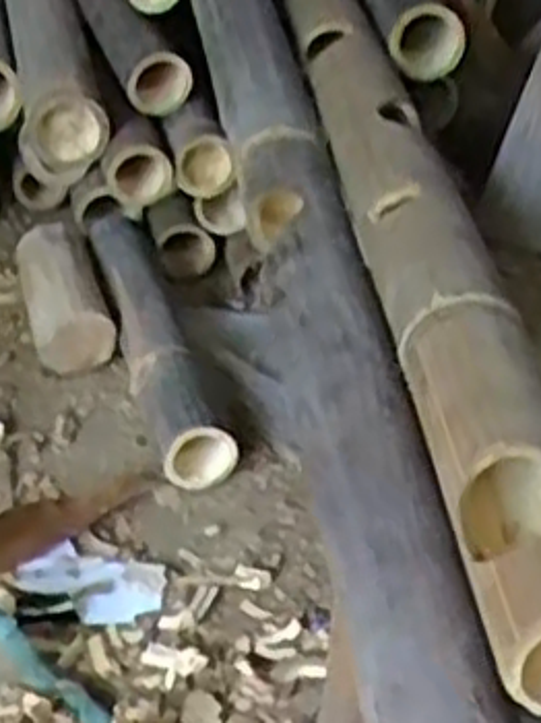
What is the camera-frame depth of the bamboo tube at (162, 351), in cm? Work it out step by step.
Edge pixels: (93, 220), (212, 487)
Real span across the view ≈ 22.8 cm
Span in pixels = √((212 - 93)² + (487 - 220)²) = 292 px
Focal length ≈ 1260 px
Depth = focal length · real span / span in pixels = 1260 · 22.8 / 292 = 98.4 cm
